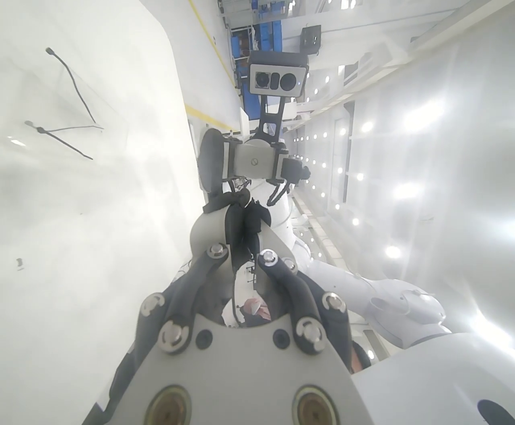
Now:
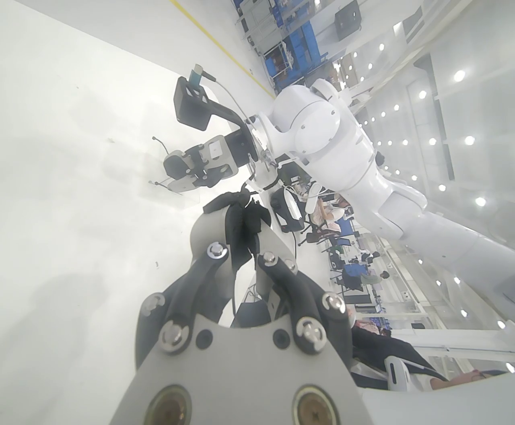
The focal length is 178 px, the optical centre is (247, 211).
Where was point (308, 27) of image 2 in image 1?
[278, 27]
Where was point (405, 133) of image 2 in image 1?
[325, 157]
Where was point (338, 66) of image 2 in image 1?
hidden
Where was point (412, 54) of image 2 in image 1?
[344, 96]
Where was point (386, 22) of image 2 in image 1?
[335, 59]
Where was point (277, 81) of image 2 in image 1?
[239, 66]
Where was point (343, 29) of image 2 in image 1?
[305, 46]
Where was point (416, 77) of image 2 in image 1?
[342, 116]
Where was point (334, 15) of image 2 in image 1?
[301, 29]
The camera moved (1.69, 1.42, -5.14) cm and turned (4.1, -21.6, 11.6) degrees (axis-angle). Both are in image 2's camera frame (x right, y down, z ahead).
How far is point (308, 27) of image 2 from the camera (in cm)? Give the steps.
Match in image 1: (278, 27)
Lens distortion: small
Without the rotation = (278, 27) rotated by (-4.1, 21.6, -11.6) degrees = (309, 26)
Shift in x = 309 − 308 = 1 px, too small to triangulate
Estimated depth ≈ 436.0 cm
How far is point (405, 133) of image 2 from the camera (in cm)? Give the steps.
Match in image 1: (325, 157)
Lens distortion: small
Without the rotation = (325, 157) rotated by (-4.1, 21.6, -11.6) degrees = (406, 132)
Shift in x = 406 − 405 = 1 px, too small to triangulate
Estimated depth ≈ 517.5 cm
